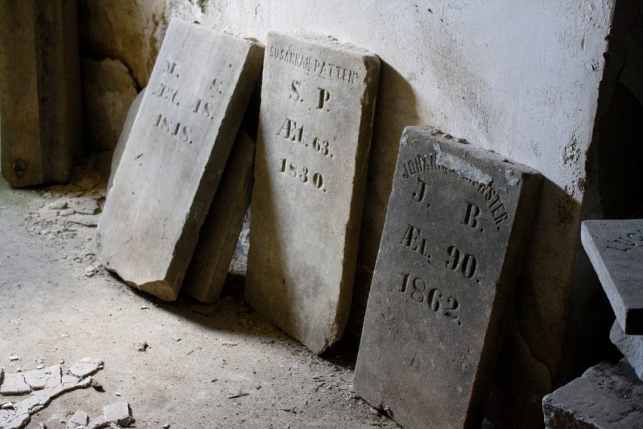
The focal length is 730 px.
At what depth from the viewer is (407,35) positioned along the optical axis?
9.06 feet

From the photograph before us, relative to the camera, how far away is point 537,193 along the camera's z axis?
235 cm

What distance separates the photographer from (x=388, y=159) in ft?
9.63

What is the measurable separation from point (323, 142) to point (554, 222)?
1.04m

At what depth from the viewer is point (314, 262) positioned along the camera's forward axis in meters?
3.11

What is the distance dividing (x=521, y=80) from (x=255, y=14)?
160 centimetres

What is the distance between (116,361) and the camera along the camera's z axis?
120 inches

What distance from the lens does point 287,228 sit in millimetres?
3230

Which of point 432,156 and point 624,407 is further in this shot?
point 432,156

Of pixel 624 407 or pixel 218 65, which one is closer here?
pixel 624 407

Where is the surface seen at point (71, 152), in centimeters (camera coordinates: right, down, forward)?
(-162, -40, 476)

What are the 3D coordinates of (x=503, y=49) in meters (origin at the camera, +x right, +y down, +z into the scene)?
(0.60, -0.54, 2.42)

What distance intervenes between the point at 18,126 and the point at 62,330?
5.96 ft

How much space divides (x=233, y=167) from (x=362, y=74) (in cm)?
92

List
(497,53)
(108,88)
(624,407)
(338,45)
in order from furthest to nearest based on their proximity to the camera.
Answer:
(108,88) → (338,45) → (497,53) → (624,407)

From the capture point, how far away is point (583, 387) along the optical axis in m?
2.15

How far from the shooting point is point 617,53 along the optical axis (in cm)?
217

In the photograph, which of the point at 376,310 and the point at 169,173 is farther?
the point at 169,173

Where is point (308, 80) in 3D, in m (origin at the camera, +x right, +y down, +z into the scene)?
(-0.05, -0.56, 3.05)

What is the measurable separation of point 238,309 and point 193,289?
0.79 feet

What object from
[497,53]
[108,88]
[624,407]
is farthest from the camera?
[108,88]

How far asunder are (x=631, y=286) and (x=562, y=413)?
49 centimetres

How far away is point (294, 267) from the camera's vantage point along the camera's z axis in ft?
10.5
